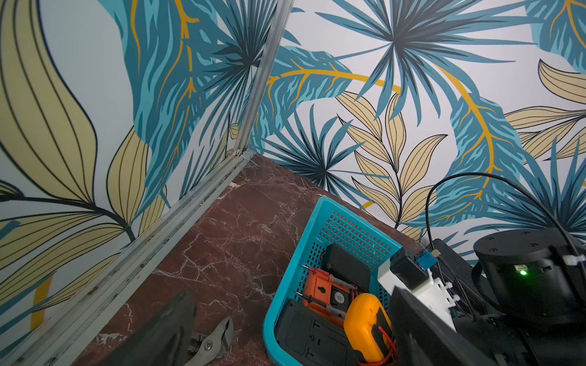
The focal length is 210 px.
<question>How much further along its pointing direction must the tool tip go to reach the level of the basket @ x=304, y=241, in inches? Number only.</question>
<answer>9.1</answer>
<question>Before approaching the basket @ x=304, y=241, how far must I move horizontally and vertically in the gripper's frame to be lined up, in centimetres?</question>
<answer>right: 2.2; down: 17.5</answer>
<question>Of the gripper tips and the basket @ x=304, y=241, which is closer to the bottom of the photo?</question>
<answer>the gripper tips</answer>
